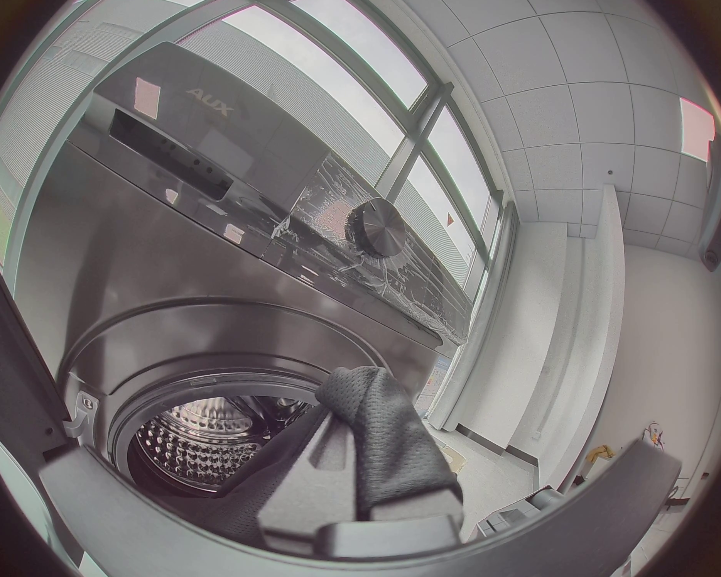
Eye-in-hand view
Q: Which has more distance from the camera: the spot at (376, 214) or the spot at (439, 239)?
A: The spot at (439, 239)
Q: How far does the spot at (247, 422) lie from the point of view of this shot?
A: ~0.43 metres
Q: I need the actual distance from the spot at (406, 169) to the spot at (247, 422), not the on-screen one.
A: ~1.39 metres
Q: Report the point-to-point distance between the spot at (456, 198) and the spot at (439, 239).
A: ~0.43 metres
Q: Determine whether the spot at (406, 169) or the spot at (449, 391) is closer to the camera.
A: The spot at (406, 169)
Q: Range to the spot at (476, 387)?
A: ~1.84 metres
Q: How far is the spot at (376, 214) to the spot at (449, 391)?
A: ~2.16 metres
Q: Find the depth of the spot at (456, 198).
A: ~1.56 metres
